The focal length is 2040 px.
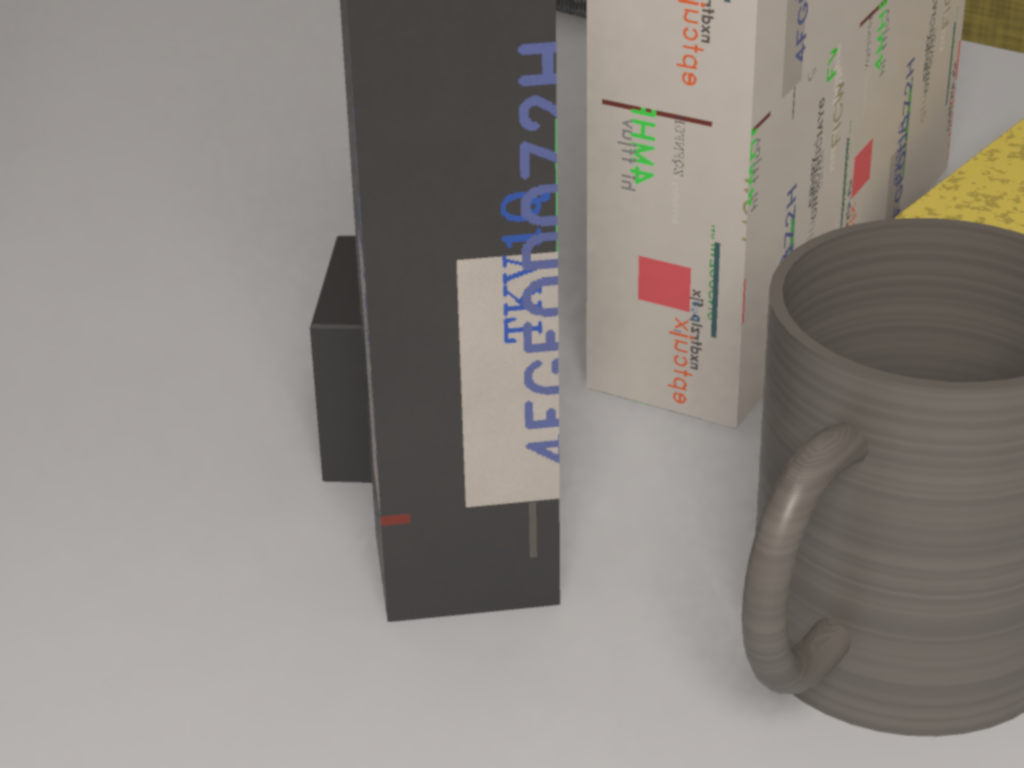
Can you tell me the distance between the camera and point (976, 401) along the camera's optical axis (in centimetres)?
43.6

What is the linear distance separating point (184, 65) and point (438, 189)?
39.6cm

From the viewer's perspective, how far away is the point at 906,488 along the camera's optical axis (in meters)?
0.450

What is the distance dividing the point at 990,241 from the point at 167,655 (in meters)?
0.229

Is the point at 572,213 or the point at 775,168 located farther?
the point at 572,213

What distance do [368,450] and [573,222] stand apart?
168mm

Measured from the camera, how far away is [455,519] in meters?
0.511

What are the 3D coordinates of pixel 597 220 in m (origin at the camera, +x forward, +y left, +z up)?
(0.586, -0.025, 0.047)

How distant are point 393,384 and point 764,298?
0.483ft

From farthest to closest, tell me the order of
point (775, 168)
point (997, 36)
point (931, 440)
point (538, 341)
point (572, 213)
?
1. point (997, 36)
2. point (572, 213)
3. point (775, 168)
4. point (538, 341)
5. point (931, 440)

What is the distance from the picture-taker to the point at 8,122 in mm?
788

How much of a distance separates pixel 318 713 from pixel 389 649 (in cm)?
2.9

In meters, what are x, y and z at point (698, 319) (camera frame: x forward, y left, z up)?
(0.586, -0.053, 0.018)

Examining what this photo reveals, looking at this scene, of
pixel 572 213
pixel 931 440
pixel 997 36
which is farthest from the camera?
pixel 997 36

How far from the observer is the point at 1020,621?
1.555 ft

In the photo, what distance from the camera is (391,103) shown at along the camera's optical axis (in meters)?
0.449

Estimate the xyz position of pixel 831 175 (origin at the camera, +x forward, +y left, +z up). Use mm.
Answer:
(619, -97, 63)

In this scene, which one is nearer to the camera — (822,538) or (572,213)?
(822,538)

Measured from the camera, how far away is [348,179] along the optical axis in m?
0.741

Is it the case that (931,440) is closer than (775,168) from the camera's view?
Yes

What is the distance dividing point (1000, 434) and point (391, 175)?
145 millimetres

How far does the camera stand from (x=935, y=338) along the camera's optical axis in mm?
514

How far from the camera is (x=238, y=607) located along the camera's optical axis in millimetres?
533
